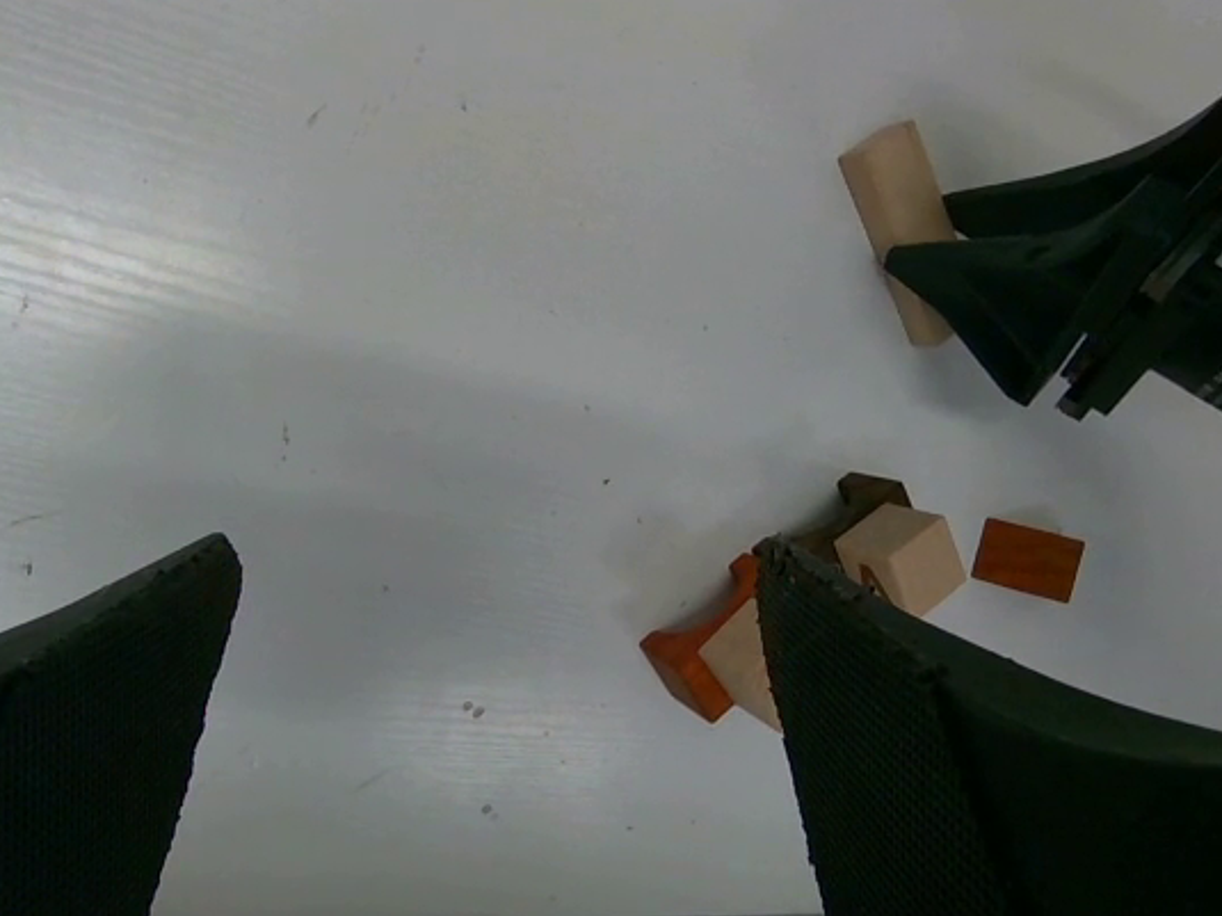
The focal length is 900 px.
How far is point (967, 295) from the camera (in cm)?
33.8
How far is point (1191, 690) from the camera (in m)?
0.495
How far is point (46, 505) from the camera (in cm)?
26.6
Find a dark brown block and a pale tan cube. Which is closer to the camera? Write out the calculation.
Dark brown block: at (1026, 560), depth ≈ 41.1 cm
Pale tan cube: at (901, 553), depth ≈ 32.1 cm
Depths: 32.1 < 41.1
Closer to the camera: pale tan cube
